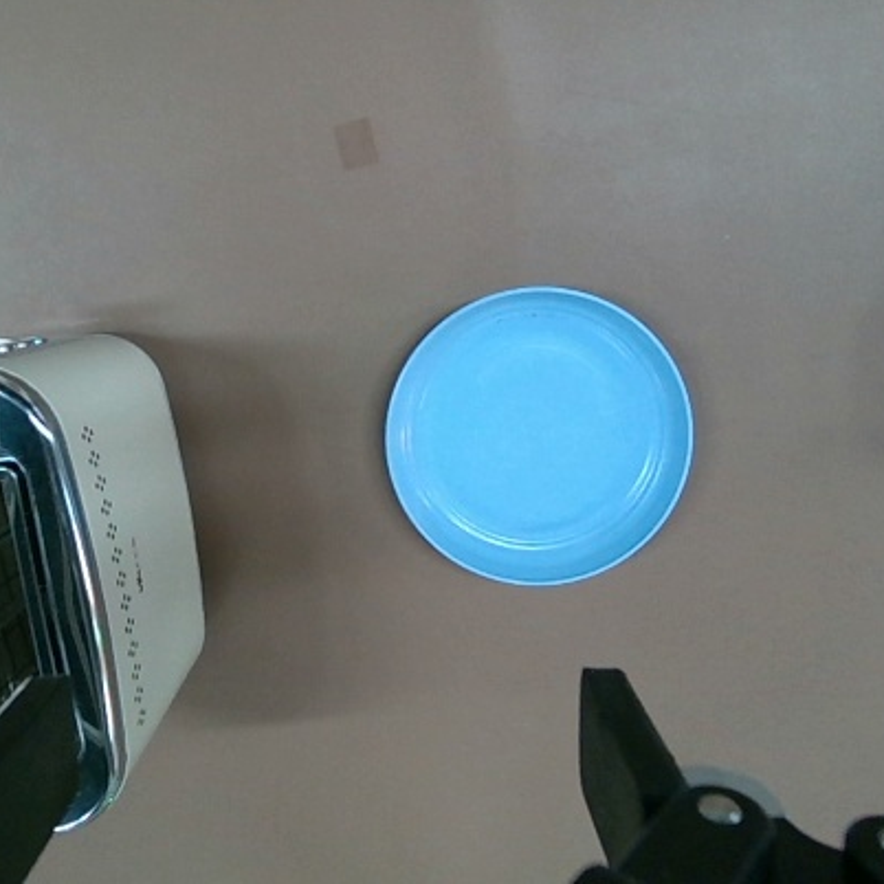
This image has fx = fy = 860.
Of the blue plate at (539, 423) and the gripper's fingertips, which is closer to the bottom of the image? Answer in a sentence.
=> The gripper's fingertips are nearer the bottom of the image than the blue plate at (539, 423).
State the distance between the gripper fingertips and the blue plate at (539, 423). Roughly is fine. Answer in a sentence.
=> The straight-line distance between the gripper tips and the blue plate is 0.42 m.
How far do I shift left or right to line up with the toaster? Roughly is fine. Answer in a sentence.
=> The side-to-side move that centers the gripper on the toaster is 0.16 m to the left.
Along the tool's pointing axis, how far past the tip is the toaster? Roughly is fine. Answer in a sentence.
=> To be level with the toaster, the gripper must still advance 0.24 m.
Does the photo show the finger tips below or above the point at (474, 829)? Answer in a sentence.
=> The finger tips appear above the point at (474, 829) in the photo.
